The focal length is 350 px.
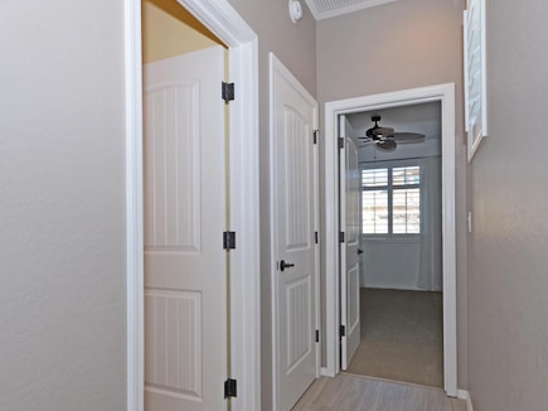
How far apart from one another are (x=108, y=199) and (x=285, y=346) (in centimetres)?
148

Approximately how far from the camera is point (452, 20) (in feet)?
7.98

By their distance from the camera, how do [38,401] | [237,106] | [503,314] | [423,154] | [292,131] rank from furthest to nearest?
[423,154] → [292,131] → [237,106] → [503,314] → [38,401]

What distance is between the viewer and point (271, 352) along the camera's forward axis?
1.91 meters

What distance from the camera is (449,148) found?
2.38 meters

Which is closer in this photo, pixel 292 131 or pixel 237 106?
pixel 237 106

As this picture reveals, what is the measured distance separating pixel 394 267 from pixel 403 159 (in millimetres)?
2016

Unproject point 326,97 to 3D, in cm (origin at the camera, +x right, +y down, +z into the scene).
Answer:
(42, -84, 279)

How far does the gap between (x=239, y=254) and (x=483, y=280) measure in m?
1.17

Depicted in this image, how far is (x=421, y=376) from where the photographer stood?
102 inches

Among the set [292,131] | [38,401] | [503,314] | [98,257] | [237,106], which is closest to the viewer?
[38,401]

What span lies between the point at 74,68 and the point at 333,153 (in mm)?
2041

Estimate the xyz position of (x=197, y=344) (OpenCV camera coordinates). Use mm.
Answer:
(-395, 722, 1796)

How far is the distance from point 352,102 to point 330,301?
1523mm

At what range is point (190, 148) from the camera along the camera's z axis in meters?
1.85

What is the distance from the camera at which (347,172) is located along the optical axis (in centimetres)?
294

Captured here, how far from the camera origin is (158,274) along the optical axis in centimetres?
189

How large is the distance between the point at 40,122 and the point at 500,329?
5.06 ft

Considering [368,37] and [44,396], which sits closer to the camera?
[44,396]

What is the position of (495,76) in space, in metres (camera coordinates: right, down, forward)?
(0.82, -0.48, 1.30)

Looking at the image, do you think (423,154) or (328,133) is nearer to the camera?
(328,133)

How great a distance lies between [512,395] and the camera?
3.35 feet

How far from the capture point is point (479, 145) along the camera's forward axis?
168cm
